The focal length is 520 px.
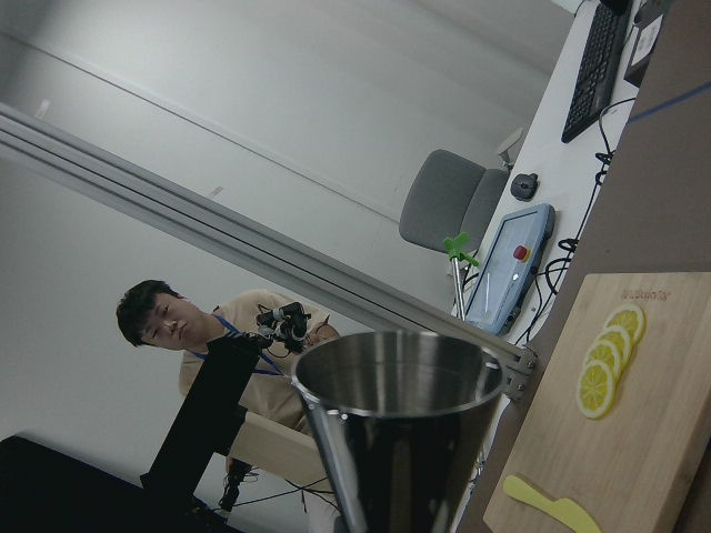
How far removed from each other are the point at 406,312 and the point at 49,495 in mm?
2340

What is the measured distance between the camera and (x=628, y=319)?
53.4cm

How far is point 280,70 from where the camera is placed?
2650 mm

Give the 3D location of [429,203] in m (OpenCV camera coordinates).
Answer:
(0.301, -0.270, 2.123)

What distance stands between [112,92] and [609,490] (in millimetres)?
2717

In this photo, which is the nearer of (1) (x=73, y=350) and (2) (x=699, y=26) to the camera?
(2) (x=699, y=26)

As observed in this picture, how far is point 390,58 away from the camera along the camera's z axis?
2.74 m

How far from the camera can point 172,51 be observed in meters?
2.58

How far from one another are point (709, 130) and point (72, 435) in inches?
105.14

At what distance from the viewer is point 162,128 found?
2544 millimetres

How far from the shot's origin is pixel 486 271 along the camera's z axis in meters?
1.25

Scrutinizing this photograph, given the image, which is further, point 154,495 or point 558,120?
point 558,120

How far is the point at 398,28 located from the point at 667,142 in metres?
2.22

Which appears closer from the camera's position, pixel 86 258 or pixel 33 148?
pixel 33 148

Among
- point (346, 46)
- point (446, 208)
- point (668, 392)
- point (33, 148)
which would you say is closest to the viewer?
point (668, 392)

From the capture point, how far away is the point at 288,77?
8.709ft

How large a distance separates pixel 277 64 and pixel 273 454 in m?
2.06

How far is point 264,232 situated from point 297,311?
2.247 feet

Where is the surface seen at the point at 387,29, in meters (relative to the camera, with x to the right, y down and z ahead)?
(0.158, -1.224, 2.632)

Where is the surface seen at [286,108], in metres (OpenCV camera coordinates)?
(-0.358, -0.825, 2.643)

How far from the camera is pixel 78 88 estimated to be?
8.213ft

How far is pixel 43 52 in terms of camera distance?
2502 mm

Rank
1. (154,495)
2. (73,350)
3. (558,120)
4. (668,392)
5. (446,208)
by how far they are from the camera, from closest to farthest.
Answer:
1. (668,392)
2. (154,495)
3. (558,120)
4. (446,208)
5. (73,350)
